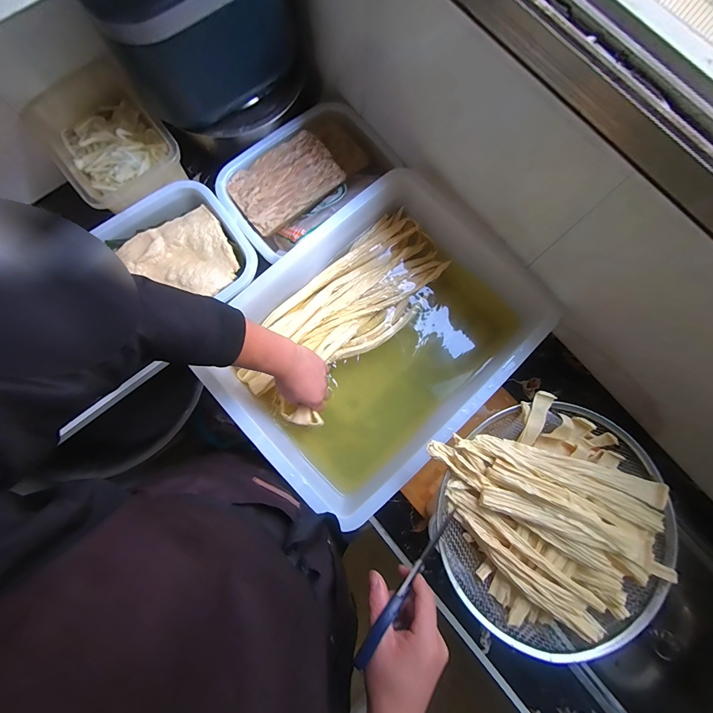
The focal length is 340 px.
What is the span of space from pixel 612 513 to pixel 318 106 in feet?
2.512

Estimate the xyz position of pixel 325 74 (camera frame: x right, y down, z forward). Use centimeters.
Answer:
(-5.2, -48.2, 58.2)

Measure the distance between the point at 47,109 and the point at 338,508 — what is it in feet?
2.509

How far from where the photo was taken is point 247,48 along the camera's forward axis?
1.579ft

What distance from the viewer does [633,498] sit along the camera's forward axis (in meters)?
0.406

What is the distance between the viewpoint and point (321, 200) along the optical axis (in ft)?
2.008

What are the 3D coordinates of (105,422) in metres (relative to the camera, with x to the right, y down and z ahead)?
(-0.502, 0.132, 0.680)

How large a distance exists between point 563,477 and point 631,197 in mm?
356

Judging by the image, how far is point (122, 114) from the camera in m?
0.603

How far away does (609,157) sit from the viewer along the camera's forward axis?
0.422 meters

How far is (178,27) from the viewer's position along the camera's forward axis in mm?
421

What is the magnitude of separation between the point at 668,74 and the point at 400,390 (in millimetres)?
487

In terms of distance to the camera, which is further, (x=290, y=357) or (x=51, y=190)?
(x=51, y=190)

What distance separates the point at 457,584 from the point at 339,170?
25.87 inches

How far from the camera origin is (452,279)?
2.055 ft

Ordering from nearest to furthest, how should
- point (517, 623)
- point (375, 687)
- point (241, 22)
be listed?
1. point (375, 687)
2. point (517, 623)
3. point (241, 22)

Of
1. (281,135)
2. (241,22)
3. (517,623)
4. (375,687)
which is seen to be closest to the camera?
(375,687)

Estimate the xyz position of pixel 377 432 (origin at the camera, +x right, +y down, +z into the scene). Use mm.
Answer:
(38, 137, 617)

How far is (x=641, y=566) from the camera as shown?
0.396 m

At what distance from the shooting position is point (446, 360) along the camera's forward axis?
59.8cm

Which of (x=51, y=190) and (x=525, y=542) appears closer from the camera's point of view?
(x=525, y=542)

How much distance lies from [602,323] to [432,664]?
519 mm
